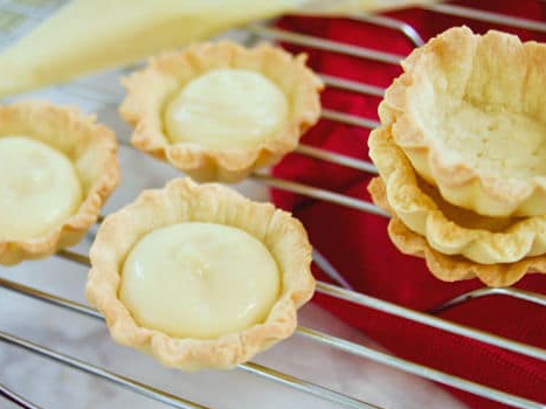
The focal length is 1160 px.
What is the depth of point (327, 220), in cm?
44.4
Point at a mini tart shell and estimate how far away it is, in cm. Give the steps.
Position in the image: (200, 210)
Edges: (92, 267), (312, 276)
Apparent size = sqrt((312 - 92)^2 + (276 - 267)^2) = 220 px
Actual size ≈ 7.4 cm
Distance from the camera = focal length * actual size / apparent size = 1160 * 7.4 / 220 = 39.0 cm
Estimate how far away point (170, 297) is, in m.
0.38
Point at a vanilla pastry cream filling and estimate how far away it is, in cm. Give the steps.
Position in the image: (199, 281)
Edges: (121, 282), (280, 279)
Apparent size = sqrt((280 - 121)^2 + (282 - 279)^2) = 159 px
Actual size ≈ 5.3 cm
Distance from the camera = focal length * actual size / apparent size = 1160 * 5.3 / 159 = 38.7 cm
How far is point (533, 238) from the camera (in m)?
0.35
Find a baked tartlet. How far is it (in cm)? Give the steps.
Position in the image: (200, 276)
Edges: (90, 271), (312, 278)
Apparent size = sqrt((312 - 90)^2 + (278 - 271)^2) = 222 px
Actual size ≈ 7.4 cm
Distance from the camera = focal length * actual size / apparent size = 1160 * 7.4 / 222 = 38.7 cm
